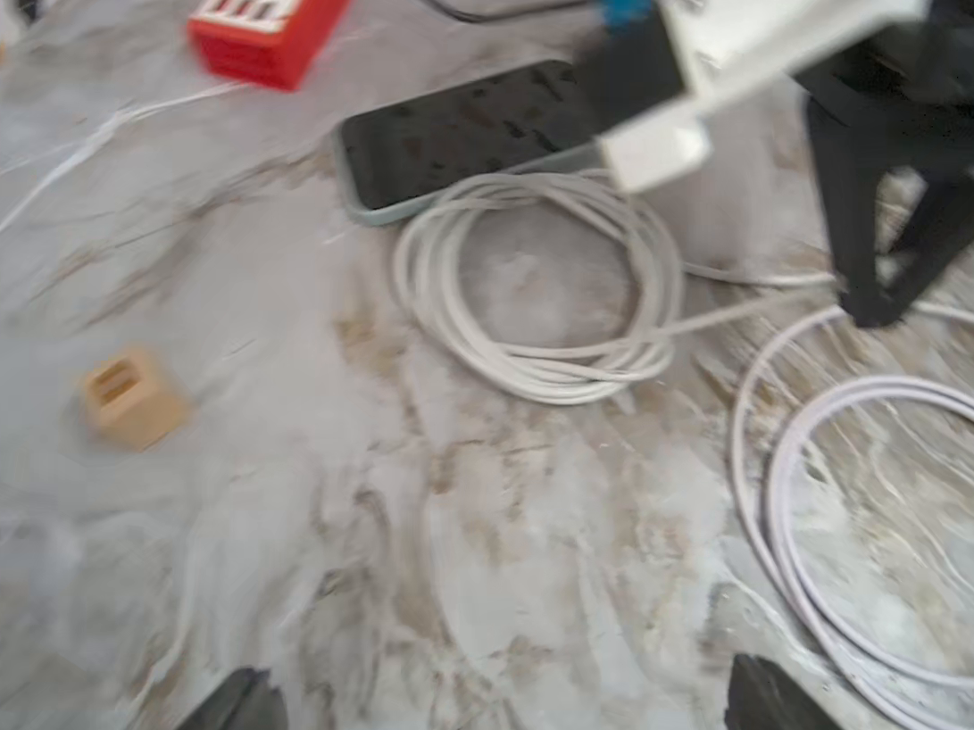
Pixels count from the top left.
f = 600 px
Left or right: which way must the jaws travel to line up with the red box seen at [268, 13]?
left
Gripper-to-phone alignment offset, please. (Unit: mm) Just the number. Positive means right and down.
4, -42
How far is the phone in front of your fingers, counting only the gripper's forward direction in mm? Just the number.
312
If the end effector travels 200 mm straight along where it's pointed, does it stop short of the red box? (yes/no)
Yes
